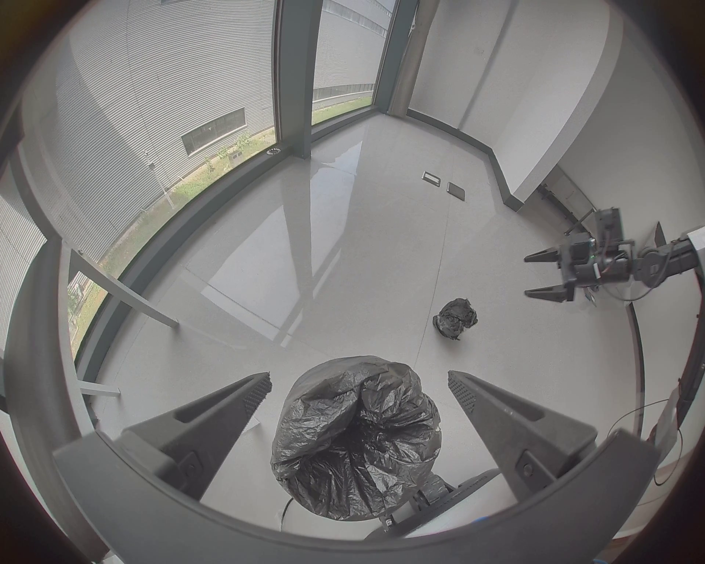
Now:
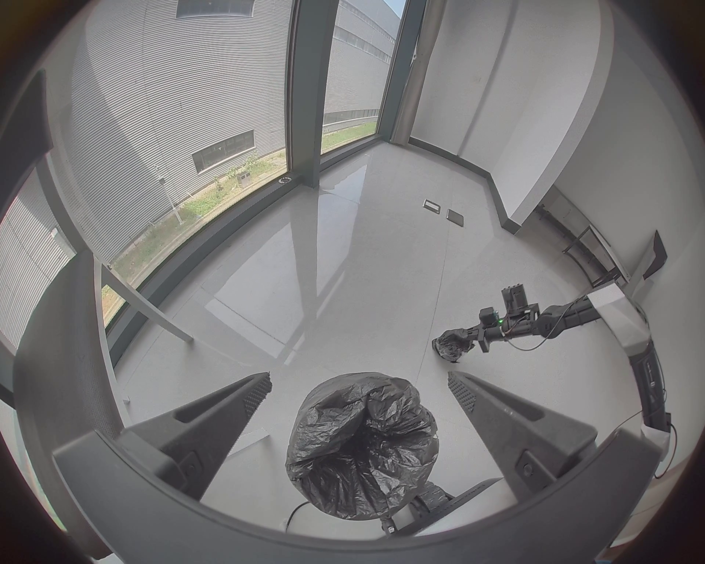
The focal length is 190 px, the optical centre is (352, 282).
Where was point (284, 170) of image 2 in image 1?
[273, 142]
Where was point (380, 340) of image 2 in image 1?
[377, 319]
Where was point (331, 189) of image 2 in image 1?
[326, 162]
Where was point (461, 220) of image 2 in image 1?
[462, 193]
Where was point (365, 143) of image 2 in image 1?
[359, 114]
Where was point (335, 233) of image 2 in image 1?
[327, 206]
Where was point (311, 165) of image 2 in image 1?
[302, 135]
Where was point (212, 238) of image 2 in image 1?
[195, 215]
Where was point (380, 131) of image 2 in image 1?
[377, 102]
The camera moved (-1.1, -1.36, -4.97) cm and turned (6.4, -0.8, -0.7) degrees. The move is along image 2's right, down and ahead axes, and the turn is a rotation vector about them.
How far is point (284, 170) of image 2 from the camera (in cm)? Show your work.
Match in image 1: (273, 142)
Lens distortion: too large to triangulate
Depth by eye: about 94.7 cm
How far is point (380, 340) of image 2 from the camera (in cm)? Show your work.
Match in image 1: (377, 319)
Lens distortion: small
Without the rotation = (377, 319) rotated by (-6.4, 0.8, 0.7) degrees = (380, 342)
Parallax in y = 342 - 340 = 2 px, too small to triangulate
Depth by eye: about 58.5 cm
